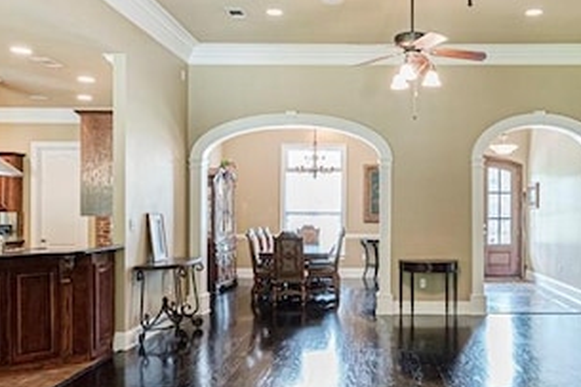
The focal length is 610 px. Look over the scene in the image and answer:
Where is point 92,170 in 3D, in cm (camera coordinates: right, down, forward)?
(-257, -30, 851)

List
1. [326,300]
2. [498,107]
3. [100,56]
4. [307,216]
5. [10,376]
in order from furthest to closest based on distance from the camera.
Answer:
[307,216] > [326,300] > [498,107] > [100,56] > [10,376]

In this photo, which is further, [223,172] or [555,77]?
[223,172]

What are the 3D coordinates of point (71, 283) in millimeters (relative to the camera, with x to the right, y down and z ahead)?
(-1944, 812, 5841)

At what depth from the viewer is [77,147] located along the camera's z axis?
11159mm

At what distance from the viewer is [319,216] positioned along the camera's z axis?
12265mm

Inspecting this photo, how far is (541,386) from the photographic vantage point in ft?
15.3

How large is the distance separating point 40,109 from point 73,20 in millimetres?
6344

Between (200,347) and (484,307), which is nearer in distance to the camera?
(200,347)

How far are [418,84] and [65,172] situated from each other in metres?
6.60

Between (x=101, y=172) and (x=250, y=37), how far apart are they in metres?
2.71

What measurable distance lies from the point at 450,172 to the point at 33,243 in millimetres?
7449

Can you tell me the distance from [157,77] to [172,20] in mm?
665

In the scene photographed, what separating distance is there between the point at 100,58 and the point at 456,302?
5184 mm

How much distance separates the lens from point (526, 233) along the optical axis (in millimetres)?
11766

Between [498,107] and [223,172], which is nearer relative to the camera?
[498,107]

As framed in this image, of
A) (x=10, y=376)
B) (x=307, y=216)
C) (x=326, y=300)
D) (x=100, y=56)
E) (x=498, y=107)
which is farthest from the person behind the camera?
(x=307, y=216)

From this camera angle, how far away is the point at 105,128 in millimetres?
8628

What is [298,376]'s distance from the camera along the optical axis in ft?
16.9

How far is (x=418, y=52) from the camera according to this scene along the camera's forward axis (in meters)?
5.29

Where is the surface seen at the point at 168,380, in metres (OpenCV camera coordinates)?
(-0.98, 1.55, 5.22)

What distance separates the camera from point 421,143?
792 centimetres

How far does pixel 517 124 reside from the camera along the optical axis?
25.3 ft
